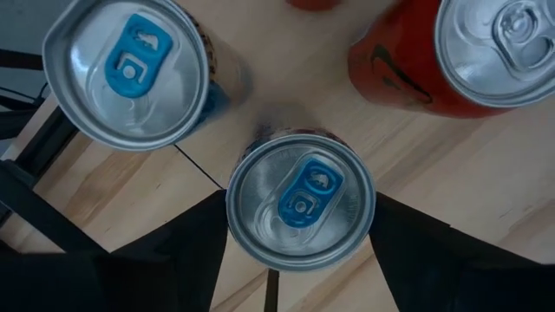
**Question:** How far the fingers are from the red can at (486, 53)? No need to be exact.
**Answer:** 81 mm

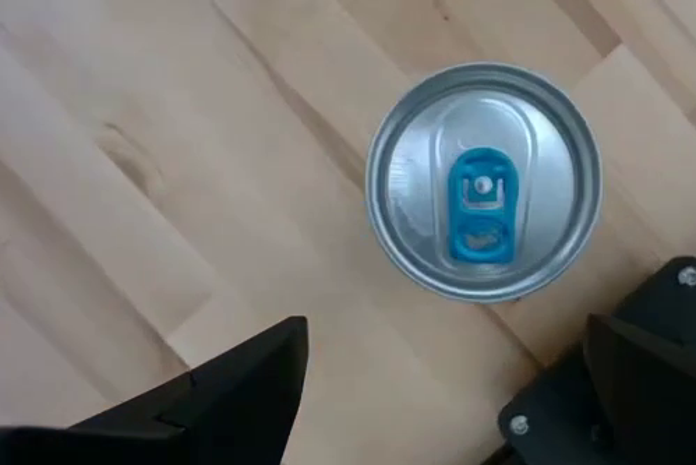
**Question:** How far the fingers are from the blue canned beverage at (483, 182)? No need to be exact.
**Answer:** 36 mm

